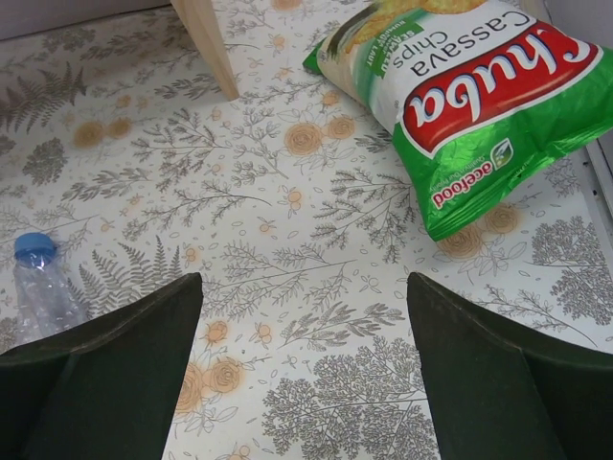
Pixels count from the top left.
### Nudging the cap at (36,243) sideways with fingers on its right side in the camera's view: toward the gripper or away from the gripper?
away from the gripper

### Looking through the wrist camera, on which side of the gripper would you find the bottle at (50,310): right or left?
left

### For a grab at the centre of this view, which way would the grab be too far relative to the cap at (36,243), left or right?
right

